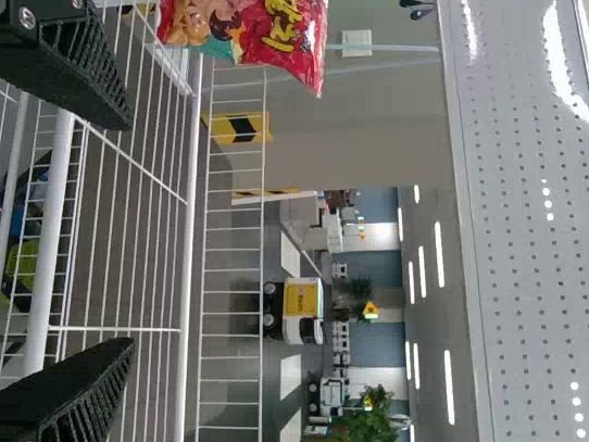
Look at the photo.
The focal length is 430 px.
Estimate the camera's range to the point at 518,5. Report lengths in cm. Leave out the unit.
58
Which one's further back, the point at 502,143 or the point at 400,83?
point at 400,83
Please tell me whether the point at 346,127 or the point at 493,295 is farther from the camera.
point at 346,127
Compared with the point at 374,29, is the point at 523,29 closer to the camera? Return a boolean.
true
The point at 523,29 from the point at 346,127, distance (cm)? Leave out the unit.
115
